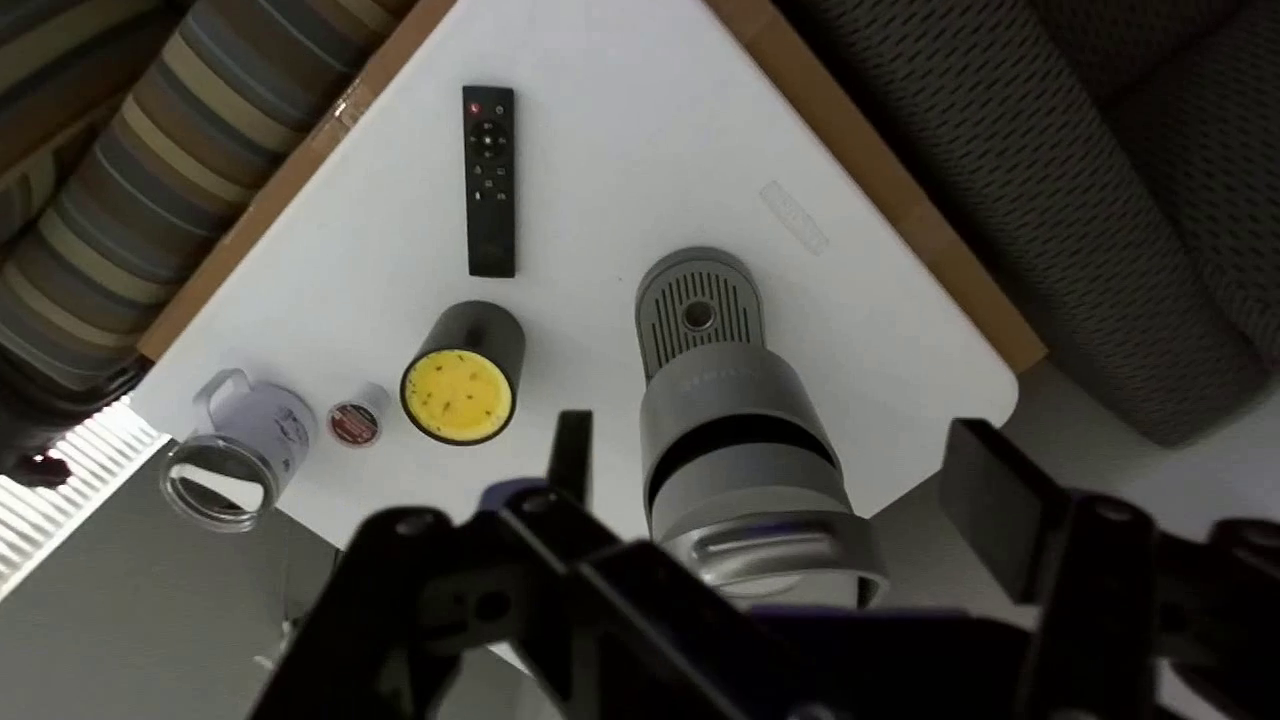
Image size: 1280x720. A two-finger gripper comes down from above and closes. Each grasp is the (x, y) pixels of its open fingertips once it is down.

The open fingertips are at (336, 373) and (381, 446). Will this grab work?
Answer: Yes

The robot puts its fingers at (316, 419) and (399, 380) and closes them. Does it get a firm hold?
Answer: No

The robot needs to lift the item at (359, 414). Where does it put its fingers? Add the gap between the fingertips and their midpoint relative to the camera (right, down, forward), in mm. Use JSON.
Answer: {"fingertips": [[330, 390], [398, 425]], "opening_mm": 67, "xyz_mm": [-251, 42, 668]}

